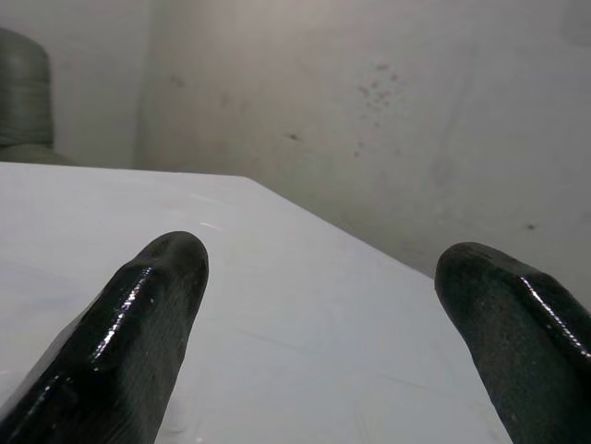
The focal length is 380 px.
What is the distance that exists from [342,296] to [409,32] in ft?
2.07

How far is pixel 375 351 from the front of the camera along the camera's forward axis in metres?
0.36

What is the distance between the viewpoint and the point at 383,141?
2.706 feet

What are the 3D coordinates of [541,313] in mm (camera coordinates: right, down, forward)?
(42, 16, 66)

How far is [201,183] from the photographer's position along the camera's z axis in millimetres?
775

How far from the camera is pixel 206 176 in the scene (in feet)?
2.65

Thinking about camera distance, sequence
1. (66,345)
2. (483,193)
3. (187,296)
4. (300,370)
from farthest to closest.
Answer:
(483,193), (300,370), (187,296), (66,345)

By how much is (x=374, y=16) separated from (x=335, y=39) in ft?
0.33

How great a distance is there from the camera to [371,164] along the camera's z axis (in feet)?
2.75

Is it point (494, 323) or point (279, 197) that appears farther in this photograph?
point (279, 197)

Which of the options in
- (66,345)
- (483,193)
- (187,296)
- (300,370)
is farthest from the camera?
(483,193)

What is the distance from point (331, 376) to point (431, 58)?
2.347 feet

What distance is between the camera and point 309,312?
1.294ft

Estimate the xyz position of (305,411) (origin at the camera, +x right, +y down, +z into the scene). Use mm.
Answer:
(3, 133, 263)

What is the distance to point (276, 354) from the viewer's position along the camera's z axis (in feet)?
1.03

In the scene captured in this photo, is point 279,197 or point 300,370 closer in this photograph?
point 300,370

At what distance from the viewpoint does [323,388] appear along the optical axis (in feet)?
0.95

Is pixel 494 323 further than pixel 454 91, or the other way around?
pixel 454 91

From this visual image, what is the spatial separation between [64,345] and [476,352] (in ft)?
0.27

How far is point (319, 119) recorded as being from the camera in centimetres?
92.1

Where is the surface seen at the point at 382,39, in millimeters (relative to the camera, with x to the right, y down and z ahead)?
(179, -396, 824)

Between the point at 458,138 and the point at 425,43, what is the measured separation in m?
0.21
